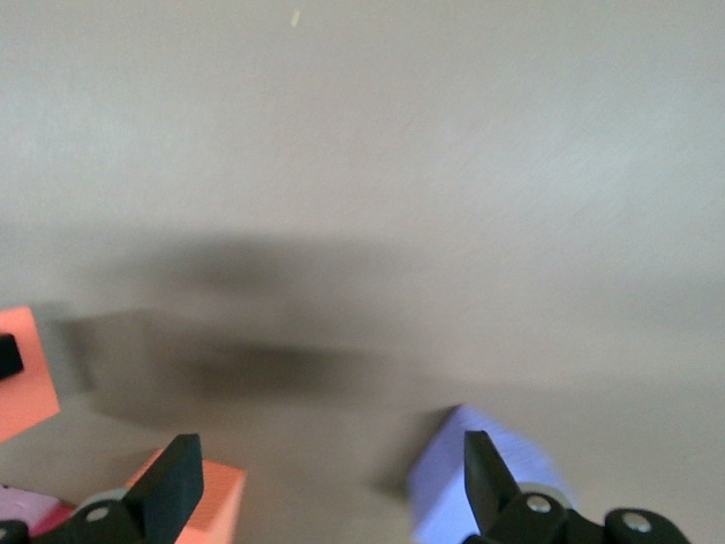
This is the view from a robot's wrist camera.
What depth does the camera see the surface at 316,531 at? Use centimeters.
30.0 centimeters

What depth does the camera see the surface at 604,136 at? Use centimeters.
25.4 centimeters

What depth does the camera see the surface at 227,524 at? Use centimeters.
28.6 centimeters

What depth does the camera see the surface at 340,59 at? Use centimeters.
26.0 centimeters

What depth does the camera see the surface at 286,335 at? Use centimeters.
28.4 centimeters

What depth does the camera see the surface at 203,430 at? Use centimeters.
29.6 centimeters

